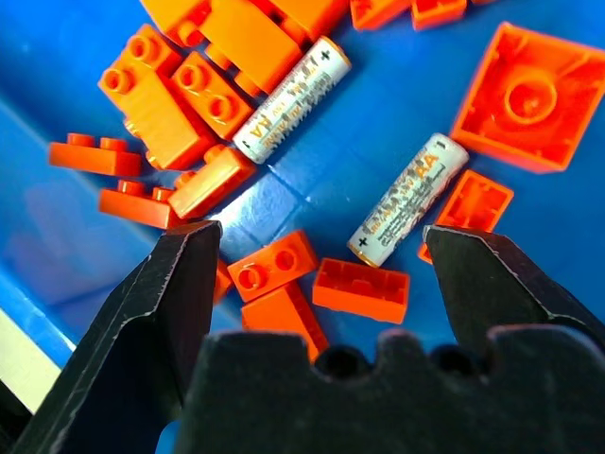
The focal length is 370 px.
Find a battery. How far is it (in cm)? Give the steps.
Pixel: (441, 158)
Endpoints: (360, 258), (454, 142)
Apparent size = √((454 - 360)² + (258 - 142)²) = 149 px
True size ≈ 4.8 cm
Depth = focal length × true size / apparent size = 370 × 4.8 / 149 = 11.9 cm
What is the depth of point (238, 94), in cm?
13.3
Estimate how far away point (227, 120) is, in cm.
13.1
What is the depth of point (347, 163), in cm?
13.3
